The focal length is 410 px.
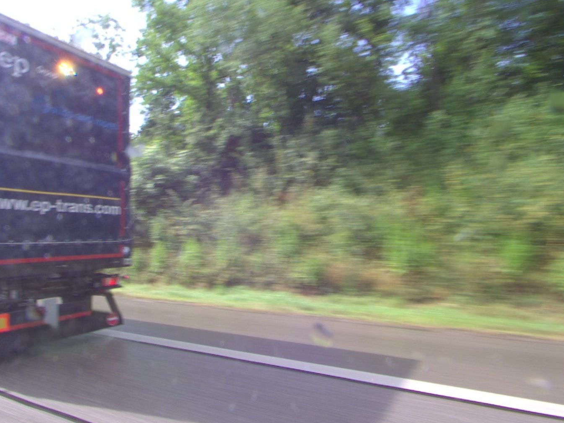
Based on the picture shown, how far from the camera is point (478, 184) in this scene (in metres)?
11.5

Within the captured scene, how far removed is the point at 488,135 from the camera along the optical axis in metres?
14.0

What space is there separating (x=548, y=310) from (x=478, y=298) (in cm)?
123

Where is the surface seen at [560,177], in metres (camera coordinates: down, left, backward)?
(-0.80, -6.94, -11.29)

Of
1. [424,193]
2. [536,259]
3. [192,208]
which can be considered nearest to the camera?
[536,259]

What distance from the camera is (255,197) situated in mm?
16575

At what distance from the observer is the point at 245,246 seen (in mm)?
12971

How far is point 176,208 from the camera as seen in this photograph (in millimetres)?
16621

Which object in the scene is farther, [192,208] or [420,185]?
[192,208]

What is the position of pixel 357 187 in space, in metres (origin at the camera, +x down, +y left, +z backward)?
(-0.79, -2.52, -14.43)

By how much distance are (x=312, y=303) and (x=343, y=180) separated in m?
6.30

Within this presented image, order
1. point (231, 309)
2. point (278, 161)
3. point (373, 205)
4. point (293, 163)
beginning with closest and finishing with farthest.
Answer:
point (231, 309) → point (373, 205) → point (293, 163) → point (278, 161)

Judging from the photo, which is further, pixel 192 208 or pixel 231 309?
pixel 192 208

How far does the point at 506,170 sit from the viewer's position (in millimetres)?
11740

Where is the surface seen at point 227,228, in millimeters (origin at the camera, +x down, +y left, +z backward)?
(562, 1900, -14174)

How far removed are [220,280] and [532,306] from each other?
7.63 m

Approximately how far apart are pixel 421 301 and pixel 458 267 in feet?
3.91

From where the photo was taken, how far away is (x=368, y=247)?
38.3ft

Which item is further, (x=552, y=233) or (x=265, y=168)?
(x=265, y=168)

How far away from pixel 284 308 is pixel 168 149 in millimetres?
13800

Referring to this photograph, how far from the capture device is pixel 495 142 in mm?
13352

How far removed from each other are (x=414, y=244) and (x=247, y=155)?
29.1 feet

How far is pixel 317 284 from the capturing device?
11.2 metres
